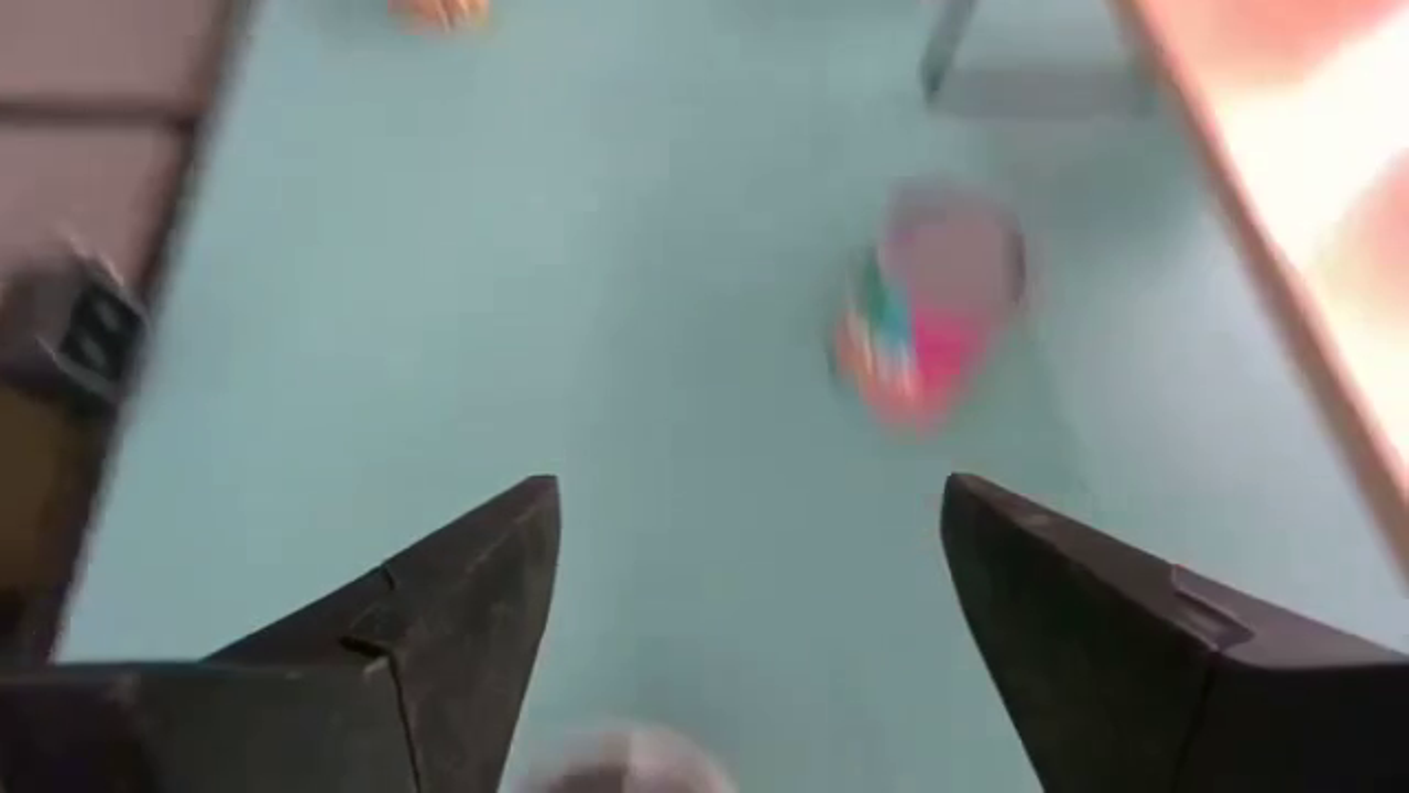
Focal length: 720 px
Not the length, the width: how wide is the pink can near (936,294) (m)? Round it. 0.06
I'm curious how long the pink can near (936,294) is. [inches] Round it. 4
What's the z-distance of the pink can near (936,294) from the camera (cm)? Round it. 27
